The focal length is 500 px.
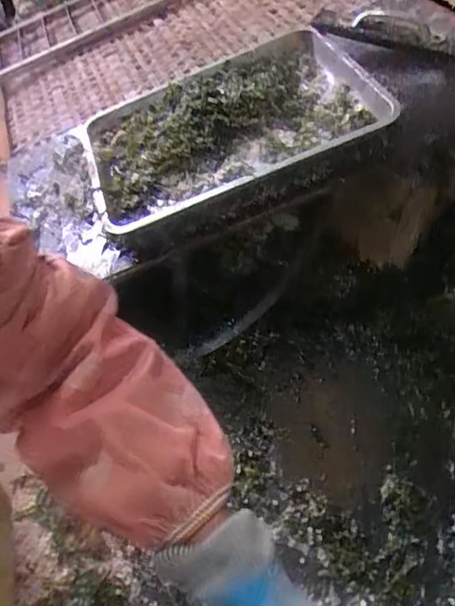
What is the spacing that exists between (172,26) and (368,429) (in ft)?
2.916

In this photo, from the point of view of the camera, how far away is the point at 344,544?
0.511m

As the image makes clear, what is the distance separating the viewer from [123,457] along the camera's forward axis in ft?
1.039

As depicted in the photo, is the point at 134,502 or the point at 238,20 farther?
the point at 238,20

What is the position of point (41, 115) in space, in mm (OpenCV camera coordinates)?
(-366, -368, 986)

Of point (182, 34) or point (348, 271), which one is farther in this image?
point (182, 34)

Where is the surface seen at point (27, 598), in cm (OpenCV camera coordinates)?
(-18.5, 27.3, 47.1)

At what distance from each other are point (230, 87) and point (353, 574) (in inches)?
25.40

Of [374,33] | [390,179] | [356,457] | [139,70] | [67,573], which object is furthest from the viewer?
[139,70]

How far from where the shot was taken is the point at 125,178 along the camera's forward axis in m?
0.702

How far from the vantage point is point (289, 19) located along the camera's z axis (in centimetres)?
99.1

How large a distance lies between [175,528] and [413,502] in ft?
1.091

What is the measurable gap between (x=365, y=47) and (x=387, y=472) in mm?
600

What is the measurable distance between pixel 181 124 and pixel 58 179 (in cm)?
20.7

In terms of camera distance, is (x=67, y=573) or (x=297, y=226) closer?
(x=67, y=573)

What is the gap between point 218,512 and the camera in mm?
333

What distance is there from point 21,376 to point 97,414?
2.34 inches

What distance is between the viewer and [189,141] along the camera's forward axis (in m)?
0.706

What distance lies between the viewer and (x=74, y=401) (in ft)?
1.076

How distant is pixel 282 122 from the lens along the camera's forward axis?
0.697 meters

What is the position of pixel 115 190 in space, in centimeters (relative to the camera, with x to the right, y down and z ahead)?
(-15.4, -15.5, 69.0)

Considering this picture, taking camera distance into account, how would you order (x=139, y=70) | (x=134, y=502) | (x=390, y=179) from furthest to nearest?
(x=139, y=70), (x=390, y=179), (x=134, y=502)

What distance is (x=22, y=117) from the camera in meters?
0.998
